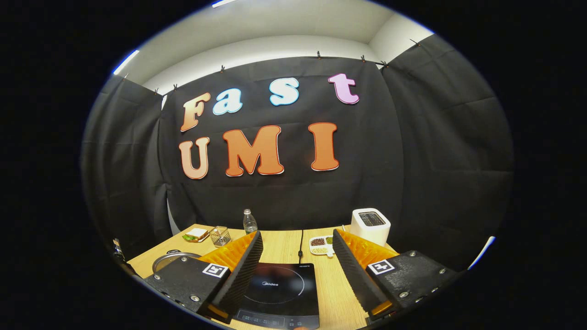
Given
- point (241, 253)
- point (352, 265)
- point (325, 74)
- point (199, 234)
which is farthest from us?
point (325, 74)

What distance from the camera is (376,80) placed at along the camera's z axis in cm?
75.5

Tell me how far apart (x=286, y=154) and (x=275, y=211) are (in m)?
0.389

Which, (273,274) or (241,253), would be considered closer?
(241,253)

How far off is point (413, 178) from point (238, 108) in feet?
3.951

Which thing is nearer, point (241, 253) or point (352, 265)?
point (352, 265)

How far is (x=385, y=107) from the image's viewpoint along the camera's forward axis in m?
0.768

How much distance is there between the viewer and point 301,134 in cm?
80.4

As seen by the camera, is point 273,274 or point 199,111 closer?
point 273,274

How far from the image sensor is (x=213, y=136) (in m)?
0.816

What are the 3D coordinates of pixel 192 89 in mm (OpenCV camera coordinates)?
(-804, -712, 787)

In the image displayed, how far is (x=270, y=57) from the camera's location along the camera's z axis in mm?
798

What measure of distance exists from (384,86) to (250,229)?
131.3 centimetres

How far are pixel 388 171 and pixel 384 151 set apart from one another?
139 mm

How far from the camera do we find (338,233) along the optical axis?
132mm

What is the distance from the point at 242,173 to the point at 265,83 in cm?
66.8

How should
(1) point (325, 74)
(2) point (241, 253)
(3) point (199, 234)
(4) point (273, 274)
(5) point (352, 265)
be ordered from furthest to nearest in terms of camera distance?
(1) point (325, 74) > (3) point (199, 234) > (4) point (273, 274) > (2) point (241, 253) > (5) point (352, 265)

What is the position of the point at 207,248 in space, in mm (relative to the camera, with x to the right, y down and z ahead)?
(-432, 449, 529)

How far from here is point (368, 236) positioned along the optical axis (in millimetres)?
407

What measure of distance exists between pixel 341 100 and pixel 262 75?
0.553 meters

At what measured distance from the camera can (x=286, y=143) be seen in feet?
2.656

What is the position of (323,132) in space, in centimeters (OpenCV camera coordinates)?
(16.5, -23.1, 79.8)

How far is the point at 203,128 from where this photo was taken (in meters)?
0.812
